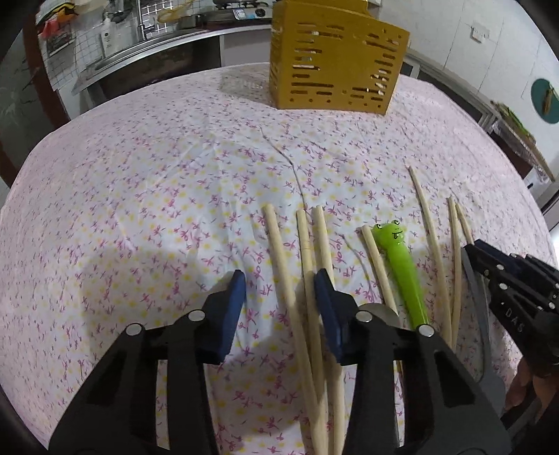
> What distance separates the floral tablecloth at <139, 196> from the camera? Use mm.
148 mm
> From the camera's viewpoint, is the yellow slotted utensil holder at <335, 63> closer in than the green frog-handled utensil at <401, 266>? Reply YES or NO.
NO
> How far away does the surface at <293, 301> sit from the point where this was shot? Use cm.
11.7 cm
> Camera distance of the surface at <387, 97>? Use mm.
221 mm
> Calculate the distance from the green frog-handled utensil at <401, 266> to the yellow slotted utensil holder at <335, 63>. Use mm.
209 mm
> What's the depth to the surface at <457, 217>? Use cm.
16.0 cm
